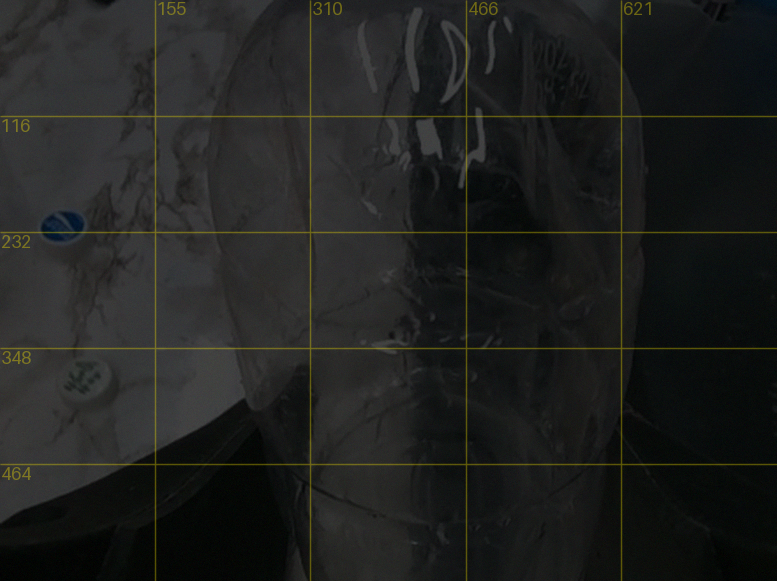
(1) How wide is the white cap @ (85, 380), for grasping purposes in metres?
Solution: About 0.033 metres
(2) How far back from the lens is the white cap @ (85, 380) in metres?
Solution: About 0.387 metres
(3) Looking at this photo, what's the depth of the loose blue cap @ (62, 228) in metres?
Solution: About 0.427 metres
